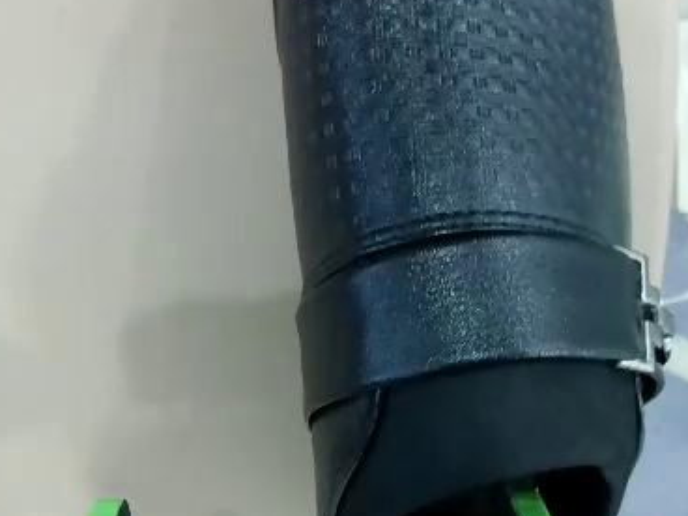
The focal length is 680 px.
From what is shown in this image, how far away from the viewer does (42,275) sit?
0.184 meters

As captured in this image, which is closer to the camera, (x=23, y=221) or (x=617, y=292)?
(x=617, y=292)

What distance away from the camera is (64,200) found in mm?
178

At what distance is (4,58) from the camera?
16.3cm

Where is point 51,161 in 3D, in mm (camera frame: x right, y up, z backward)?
(-80, 28, -174)

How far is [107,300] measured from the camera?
0.189 meters

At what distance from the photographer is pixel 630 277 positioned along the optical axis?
12.2cm

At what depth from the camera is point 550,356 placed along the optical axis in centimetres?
10.7

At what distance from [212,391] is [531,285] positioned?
122mm

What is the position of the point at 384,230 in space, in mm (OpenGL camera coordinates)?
(7, 5, -120)

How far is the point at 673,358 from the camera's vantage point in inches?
26.96

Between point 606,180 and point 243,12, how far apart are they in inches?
3.95

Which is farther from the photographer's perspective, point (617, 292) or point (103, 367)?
point (103, 367)

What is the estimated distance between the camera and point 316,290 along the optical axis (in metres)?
0.128

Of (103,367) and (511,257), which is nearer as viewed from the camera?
(511,257)

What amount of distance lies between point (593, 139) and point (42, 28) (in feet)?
0.456

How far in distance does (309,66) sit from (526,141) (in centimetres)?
4.6

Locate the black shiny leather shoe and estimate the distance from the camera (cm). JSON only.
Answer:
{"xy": [457, 135], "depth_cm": 11.9}
